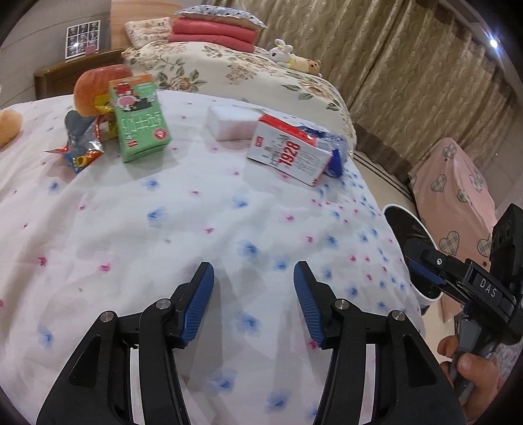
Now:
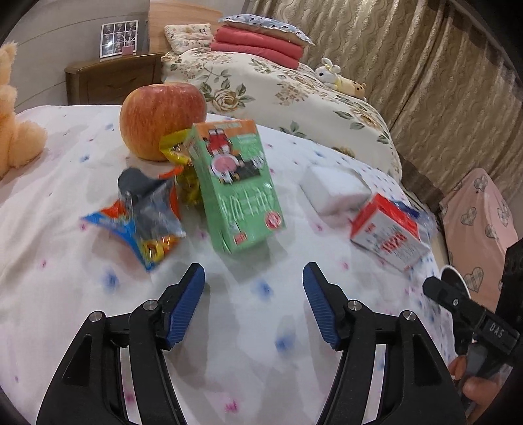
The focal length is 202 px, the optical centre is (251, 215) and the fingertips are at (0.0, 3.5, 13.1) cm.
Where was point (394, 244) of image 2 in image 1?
[290, 156]
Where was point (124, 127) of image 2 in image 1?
[75, 99]
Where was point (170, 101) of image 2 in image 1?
[103, 75]
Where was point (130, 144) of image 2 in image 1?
[80, 110]
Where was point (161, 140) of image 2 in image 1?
[95, 99]
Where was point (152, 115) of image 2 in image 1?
[92, 87]
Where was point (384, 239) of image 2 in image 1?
[279, 152]
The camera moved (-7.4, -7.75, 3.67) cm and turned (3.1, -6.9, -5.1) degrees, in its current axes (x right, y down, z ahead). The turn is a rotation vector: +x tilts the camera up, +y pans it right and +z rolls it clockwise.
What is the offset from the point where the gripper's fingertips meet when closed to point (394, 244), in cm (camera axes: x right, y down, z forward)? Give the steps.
In image 1: (290, 156)
Lens distortion: too large to triangulate
Estimated depth: about 16.4 cm
Right of the camera: about 14.2 cm
Down from the camera: about 3.0 cm
Offset = (right, down, depth) - fingertips = (14.2, 3.0, 16.4) - (0.0, 3.5, 13.1) = (14.2, -0.5, 3.3) cm
Between the fingers? no
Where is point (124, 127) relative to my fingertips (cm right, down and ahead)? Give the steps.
In image 1: (75, 99)
Lens distortion: too large to triangulate
Estimated depth: about 14.4 cm
Right of the camera: about -11.6 cm
Down from the camera: about -8.0 cm
Offset = (right, down, depth) - fingertips = (-11.6, -8.0, 14.4) - (0.0, 3.5, 13.1) = (-11.6, -11.5, 1.3) cm
Between the fingers? no
